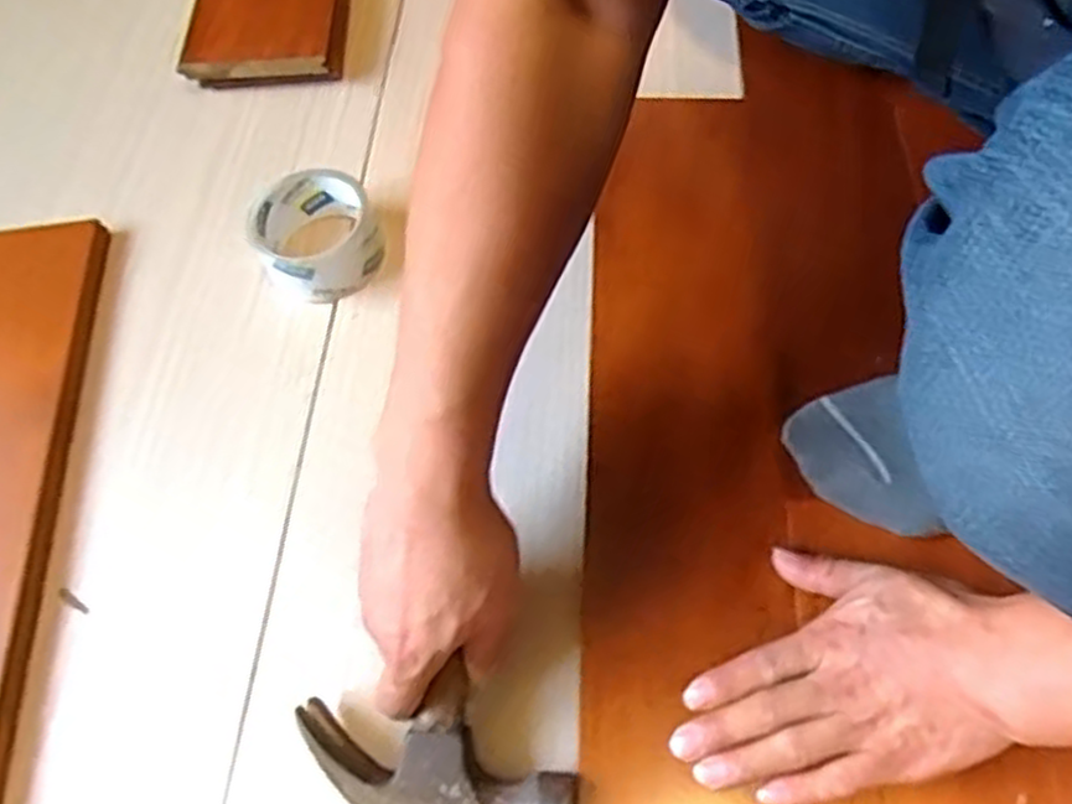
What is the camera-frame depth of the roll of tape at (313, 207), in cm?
66.1
